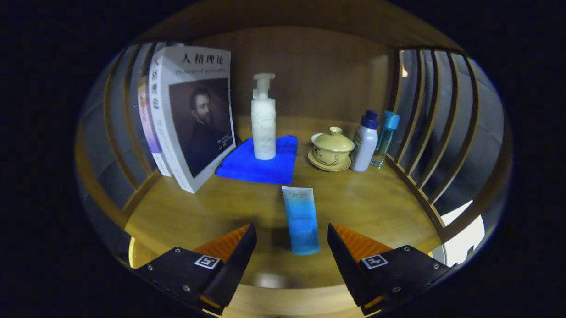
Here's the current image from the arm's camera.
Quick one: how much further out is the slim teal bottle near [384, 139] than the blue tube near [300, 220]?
11.0 cm.
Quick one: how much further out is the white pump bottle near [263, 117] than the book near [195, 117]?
4.9 cm.
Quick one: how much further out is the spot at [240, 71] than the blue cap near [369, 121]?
5.3 cm.
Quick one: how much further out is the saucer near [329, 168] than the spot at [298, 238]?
13.1 cm.
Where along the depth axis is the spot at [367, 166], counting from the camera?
26.7 cm.
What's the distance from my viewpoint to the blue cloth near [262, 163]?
26.4 cm.
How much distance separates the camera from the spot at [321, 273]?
11.2 cm.
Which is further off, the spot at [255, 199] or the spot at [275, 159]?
The spot at [275, 159].
